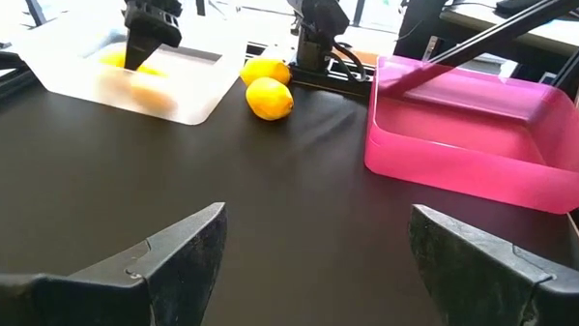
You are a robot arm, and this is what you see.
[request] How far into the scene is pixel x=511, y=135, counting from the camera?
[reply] Looks like 44.9 cm.
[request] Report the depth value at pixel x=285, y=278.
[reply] 26.6 cm, roughly.
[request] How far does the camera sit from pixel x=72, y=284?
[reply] Looks like 4.3 cm.
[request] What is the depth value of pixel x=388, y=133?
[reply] About 32.0 cm from the camera.
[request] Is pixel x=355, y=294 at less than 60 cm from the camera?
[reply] yep
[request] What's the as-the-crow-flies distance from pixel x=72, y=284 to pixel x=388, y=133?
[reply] Somewhere around 31.0 cm.
